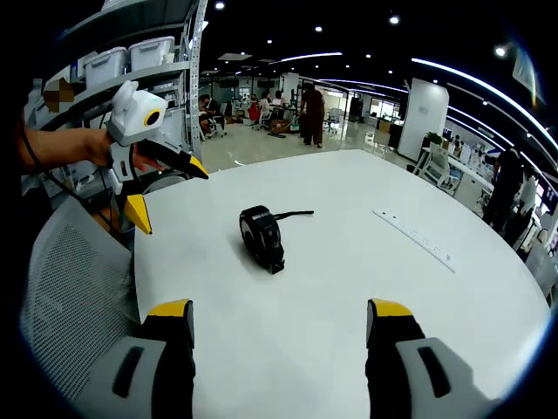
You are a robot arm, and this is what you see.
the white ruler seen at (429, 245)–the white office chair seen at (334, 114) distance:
584.0 centimeters.
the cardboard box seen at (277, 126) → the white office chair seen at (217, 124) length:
160.3 centimeters.
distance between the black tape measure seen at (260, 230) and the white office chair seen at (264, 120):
538.5 centimeters.
